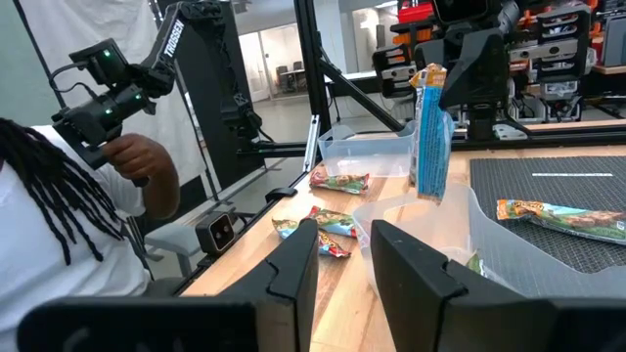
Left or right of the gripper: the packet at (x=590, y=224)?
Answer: right
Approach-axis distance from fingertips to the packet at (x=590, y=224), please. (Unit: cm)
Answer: 21.8 cm
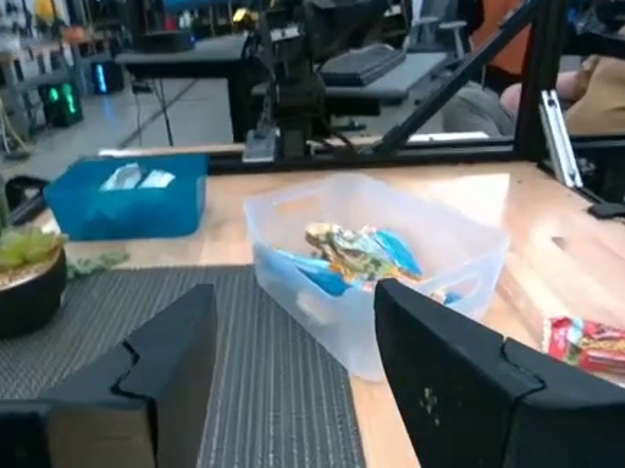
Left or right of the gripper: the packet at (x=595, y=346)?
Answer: right
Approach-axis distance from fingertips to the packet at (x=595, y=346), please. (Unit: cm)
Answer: 17.4 cm
